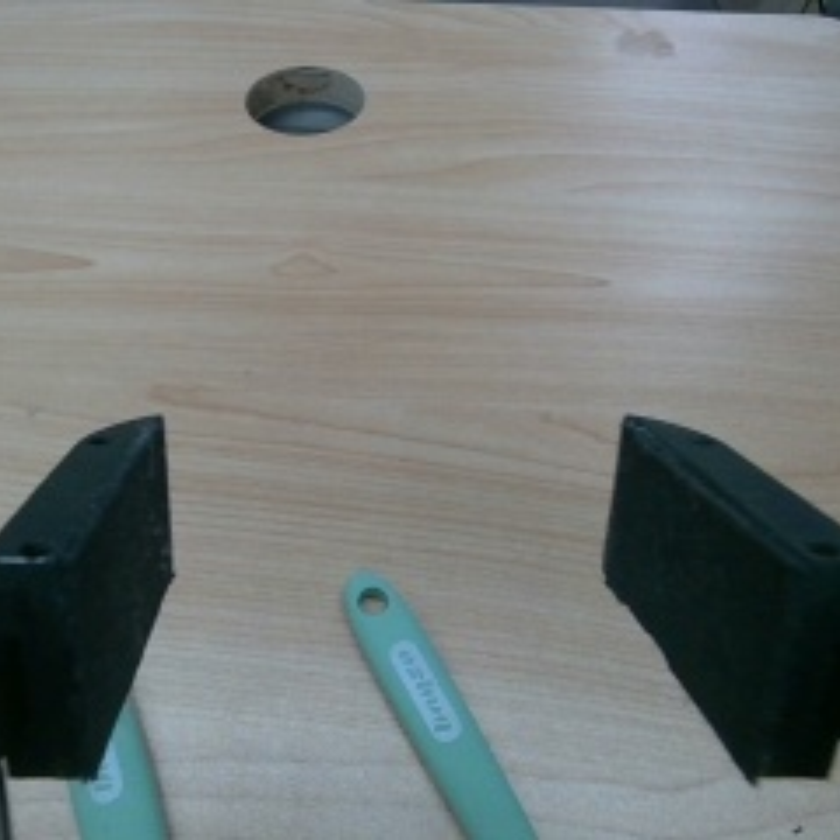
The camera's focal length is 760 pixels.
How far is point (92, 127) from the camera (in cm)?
30.7
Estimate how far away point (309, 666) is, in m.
0.183
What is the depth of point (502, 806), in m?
0.160
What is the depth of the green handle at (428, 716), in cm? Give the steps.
Actual size ≈ 1.4 cm
Opposite edges: (405, 729), (460, 699)
Size in pixels = √((460 − 405)² + (729 − 699)²) = 63 px
Depth = focal length × actual size ÷ size in pixels = 760 × 1.4 ÷ 63 = 16.9 cm
